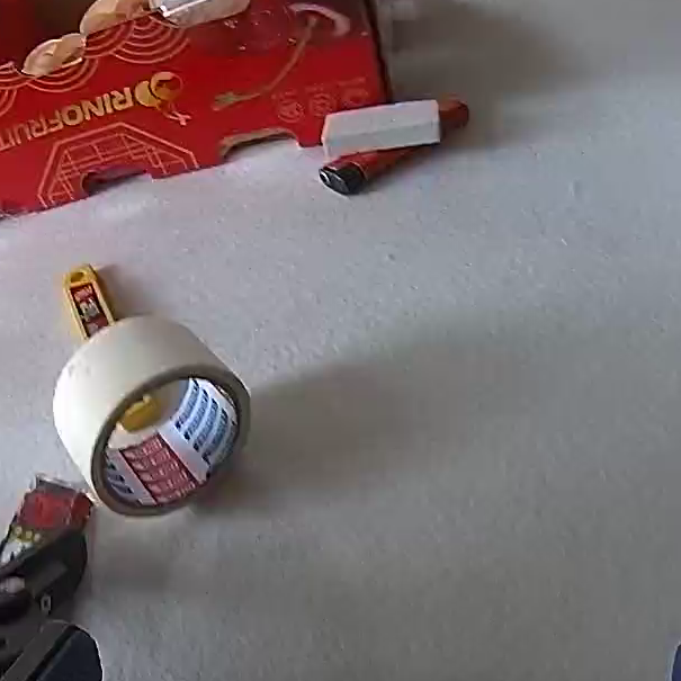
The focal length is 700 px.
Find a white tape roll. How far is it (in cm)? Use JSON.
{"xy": [149, 469], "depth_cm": 20.7}
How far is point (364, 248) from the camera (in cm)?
25.7
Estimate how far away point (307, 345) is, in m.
0.234
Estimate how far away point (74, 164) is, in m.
0.304
